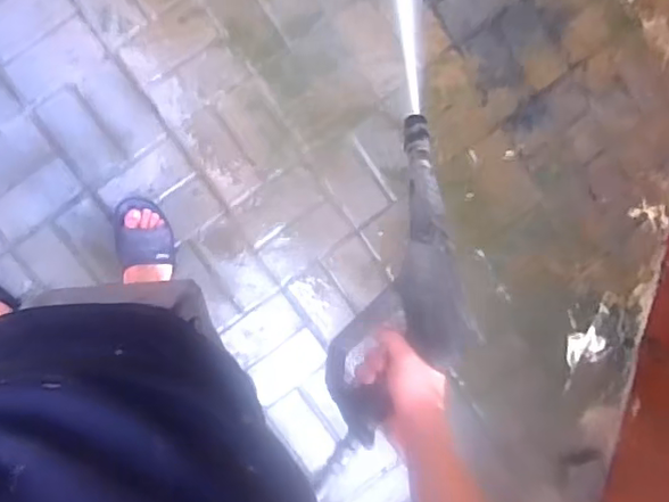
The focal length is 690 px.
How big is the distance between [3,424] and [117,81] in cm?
124.9

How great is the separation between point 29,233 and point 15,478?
51.96 inches

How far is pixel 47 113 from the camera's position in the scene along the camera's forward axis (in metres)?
1.417

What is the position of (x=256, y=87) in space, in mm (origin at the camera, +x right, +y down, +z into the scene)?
(-186, -374, 1561)

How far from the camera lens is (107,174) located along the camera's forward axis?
1483mm

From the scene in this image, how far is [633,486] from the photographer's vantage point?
1.981 m

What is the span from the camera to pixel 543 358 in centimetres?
187.7

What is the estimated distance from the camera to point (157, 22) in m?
1.476

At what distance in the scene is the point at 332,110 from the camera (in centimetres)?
159.6

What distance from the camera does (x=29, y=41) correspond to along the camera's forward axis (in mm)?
1385

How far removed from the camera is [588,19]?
1734 mm

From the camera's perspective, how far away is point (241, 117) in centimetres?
156.5

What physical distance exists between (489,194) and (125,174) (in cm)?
88.4

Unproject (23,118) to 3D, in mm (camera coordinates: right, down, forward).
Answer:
(-667, -281, 1407)

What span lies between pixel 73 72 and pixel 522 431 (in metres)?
1.468

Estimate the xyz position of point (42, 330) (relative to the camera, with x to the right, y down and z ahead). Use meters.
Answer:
(-0.213, 0.057, 0.480)
